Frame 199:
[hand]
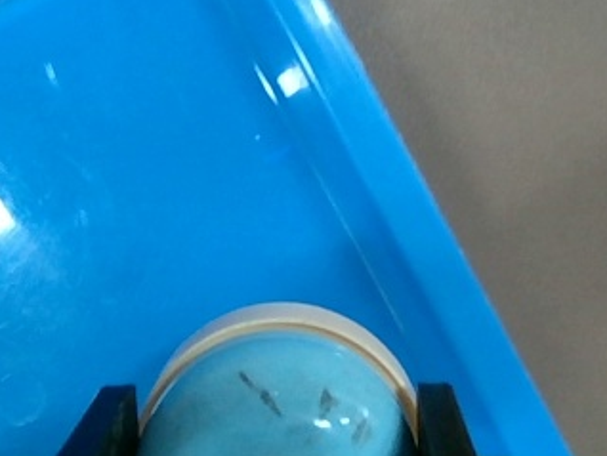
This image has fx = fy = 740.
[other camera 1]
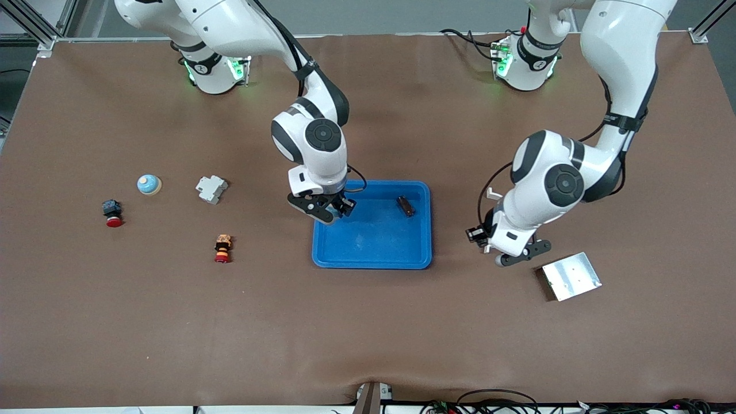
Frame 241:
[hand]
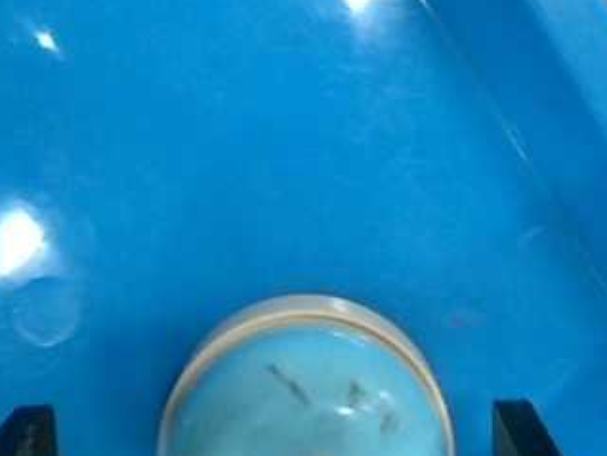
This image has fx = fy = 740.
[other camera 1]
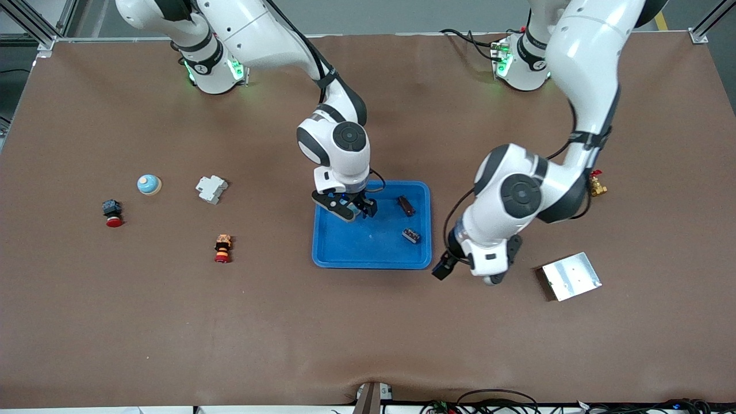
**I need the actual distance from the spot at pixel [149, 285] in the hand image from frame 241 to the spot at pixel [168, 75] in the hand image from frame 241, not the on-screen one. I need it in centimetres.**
5 centimeters

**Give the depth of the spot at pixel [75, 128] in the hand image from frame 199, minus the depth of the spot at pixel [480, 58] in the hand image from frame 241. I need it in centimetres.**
6 centimeters

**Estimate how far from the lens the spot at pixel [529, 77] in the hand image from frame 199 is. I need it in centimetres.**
23 centimeters

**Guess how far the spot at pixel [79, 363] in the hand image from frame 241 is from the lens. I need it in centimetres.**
18 centimeters

